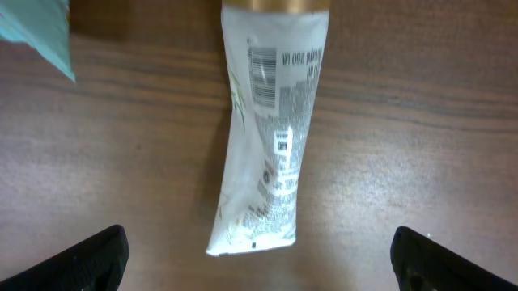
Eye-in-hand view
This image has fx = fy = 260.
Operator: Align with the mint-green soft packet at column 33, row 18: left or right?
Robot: left
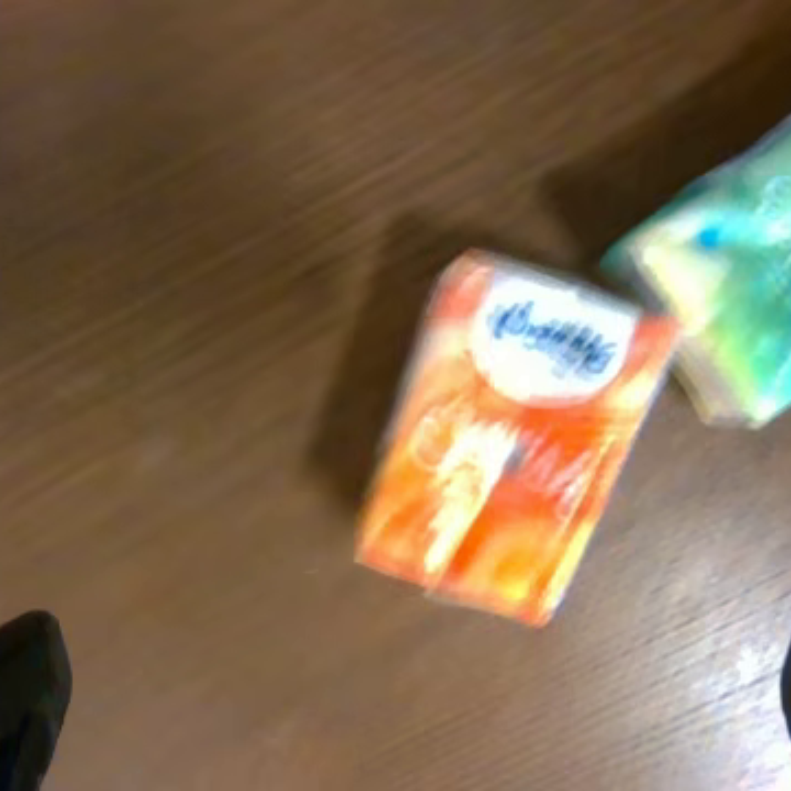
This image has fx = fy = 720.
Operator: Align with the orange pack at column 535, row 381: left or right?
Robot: right
